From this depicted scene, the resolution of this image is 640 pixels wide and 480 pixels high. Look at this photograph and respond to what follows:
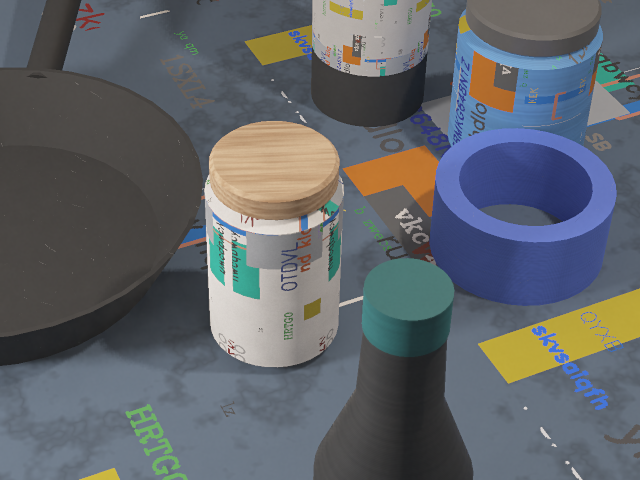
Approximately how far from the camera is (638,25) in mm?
1013

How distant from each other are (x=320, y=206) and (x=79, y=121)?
25.0 centimetres

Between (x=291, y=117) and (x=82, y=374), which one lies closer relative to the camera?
(x=82, y=374)

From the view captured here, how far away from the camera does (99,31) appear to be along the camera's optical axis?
99.3 centimetres

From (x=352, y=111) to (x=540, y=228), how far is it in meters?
0.19

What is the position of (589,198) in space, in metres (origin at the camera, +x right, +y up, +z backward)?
(0.155, 0.024, -0.806)

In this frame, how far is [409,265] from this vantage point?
473 mm

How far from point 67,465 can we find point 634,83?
481mm

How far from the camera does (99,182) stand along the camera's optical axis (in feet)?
2.82

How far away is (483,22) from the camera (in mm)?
816

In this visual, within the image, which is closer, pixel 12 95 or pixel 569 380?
pixel 569 380

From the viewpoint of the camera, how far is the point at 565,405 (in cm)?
73.6

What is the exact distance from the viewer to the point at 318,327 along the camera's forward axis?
738 millimetres

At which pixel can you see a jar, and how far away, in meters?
(525, 67), 0.814 meters

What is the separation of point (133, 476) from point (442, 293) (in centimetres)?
28.5

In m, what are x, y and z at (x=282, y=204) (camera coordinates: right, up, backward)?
(-0.018, 0.017, -0.674)

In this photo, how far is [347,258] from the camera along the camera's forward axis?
81.9cm

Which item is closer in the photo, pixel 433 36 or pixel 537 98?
pixel 537 98
